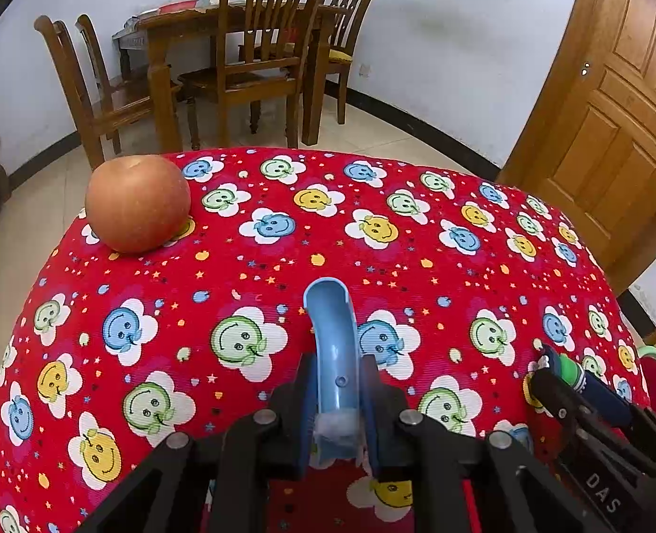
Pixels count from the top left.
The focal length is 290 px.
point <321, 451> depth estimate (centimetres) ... 10.1
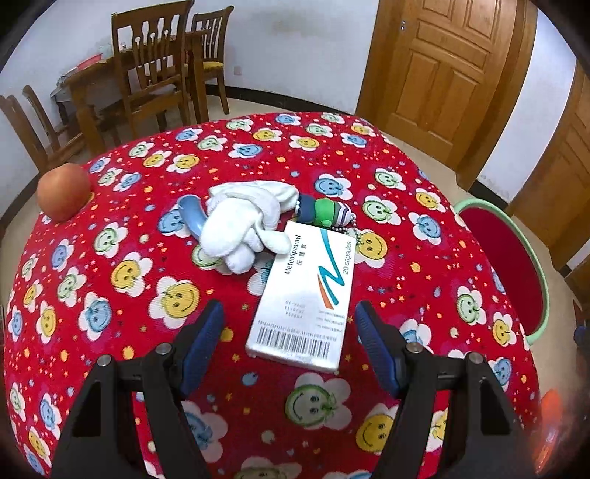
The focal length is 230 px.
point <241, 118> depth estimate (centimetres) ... 29.4
